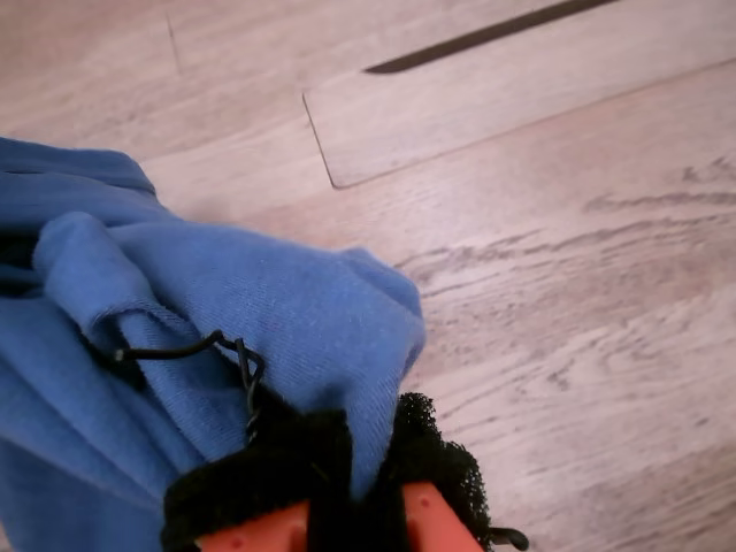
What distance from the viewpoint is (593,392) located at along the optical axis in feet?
0.750

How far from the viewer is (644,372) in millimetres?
228

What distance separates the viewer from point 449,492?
0.084 m

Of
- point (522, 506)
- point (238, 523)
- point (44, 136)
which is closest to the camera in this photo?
point (238, 523)

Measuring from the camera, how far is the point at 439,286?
25.6 centimetres

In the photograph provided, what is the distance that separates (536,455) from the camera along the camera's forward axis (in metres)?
0.224

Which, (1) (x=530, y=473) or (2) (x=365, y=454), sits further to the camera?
(1) (x=530, y=473)

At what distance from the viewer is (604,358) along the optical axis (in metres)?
0.233

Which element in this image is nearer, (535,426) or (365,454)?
(365,454)

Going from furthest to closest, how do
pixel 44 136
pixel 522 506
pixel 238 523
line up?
pixel 44 136
pixel 522 506
pixel 238 523

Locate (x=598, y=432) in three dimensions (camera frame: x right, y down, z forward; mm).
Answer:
(150, 90, 223)

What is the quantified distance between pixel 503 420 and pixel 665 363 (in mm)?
100

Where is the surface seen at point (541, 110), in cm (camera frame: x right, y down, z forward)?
(14.4, -11.5, 27.4)

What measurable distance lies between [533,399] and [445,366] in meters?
0.052

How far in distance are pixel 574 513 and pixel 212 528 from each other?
0.226 m

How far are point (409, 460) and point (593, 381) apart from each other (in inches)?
7.77

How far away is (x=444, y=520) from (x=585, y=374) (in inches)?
7.97

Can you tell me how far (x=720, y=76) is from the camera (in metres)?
0.263

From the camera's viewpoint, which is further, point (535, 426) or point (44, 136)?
point (44, 136)

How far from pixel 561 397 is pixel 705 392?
0.081 metres

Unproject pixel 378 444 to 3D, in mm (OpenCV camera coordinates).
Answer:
(10, 40, 92)

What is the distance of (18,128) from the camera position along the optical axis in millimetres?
329

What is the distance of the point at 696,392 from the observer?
0.727 ft
